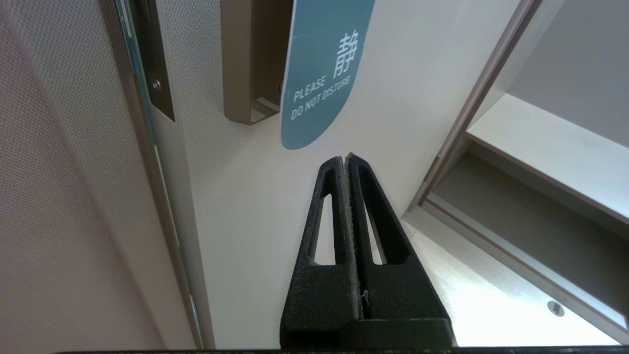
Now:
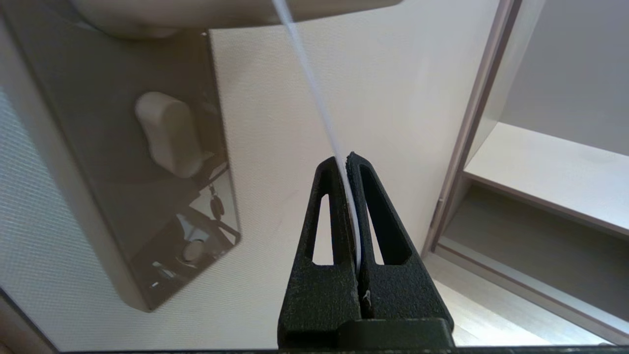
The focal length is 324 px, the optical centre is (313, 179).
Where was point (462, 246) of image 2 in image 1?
[449, 204]
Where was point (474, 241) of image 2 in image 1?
[461, 201]
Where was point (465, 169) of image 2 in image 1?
[468, 130]
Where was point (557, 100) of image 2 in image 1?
[568, 80]
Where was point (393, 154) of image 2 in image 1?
[420, 87]
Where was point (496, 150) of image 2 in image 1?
[500, 119]
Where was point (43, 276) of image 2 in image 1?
[174, 82]
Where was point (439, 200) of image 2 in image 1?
[437, 156]
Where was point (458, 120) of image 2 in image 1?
[476, 77]
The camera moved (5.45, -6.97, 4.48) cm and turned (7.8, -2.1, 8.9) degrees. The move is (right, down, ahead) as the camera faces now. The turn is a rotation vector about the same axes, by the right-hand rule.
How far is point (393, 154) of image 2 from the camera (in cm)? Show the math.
Match in image 1: (420, 87)
Lens distortion: small
Corrected for the turn = (420, 87) rotated by (-7.8, 2.1, -8.9) degrees = (418, 116)
Disparity in y = 116 - 154 = -38 px
Pixels from centre = 116 - 179 = -63 px
Depth = (focal length × move down - pixels from centre × move ahead) / disparity = (324 × (-6.97) - (-63) × 4.48) / (-38) = (-2258.28 - (-282.24)) / (-38) = -1976.04 / (-38) = 52.0 cm
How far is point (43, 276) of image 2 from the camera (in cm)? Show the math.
Match in image 1: (174, 82)
Lens distortion: small
Corrected for the turn = (174, 82) rotated by (-7.8, 2.1, -8.9) degrees = (182, 150)
Disparity in x = 182 - 43 = 139 px
Pixels from centre = 182 - 313 = -131 px
Depth = (focal length × move right - pixels from centre × move ahead) / disparity = (324 × 5.45 - (-131) × 4.48) / 139 = (1765.8 - (-586.88)) / 139 = 2352.68 / 139 = 16.9 cm
